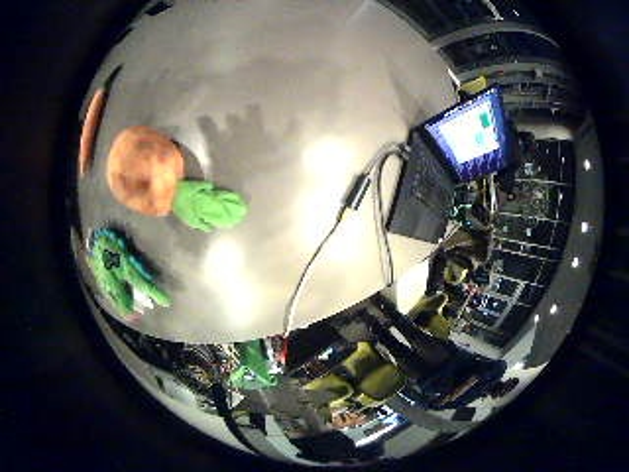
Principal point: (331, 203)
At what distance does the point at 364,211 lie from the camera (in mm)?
270

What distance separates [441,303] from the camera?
165.3 cm

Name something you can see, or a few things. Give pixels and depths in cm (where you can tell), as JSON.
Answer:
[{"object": "black laptop", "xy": [421, 193], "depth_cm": 34.0}, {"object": "round toy", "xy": [144, 170]}, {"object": "lit screen", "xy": [468, 134]}, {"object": "green toy", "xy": [122, 268]}]

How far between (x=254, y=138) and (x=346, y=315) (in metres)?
1.60

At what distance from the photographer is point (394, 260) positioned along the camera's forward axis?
0.34 m

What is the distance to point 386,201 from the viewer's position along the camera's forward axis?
0.30m

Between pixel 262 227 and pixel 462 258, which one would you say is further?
pixel 462 258

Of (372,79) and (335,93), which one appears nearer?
(335,93)

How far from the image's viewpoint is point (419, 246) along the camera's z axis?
40.0 cm

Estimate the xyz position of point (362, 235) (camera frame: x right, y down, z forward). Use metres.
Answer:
(0.054, 0.072, 0.273)

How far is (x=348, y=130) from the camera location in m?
0.24

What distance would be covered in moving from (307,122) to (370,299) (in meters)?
1.65

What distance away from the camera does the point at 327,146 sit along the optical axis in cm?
22.0

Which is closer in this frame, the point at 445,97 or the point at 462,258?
the point at 445,97

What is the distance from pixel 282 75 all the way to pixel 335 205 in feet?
0.72

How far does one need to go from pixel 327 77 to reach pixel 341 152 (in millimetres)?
134

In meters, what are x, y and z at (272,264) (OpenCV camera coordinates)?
(-0.090, 0.098, 0.192)

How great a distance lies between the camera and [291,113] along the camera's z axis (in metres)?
0.19
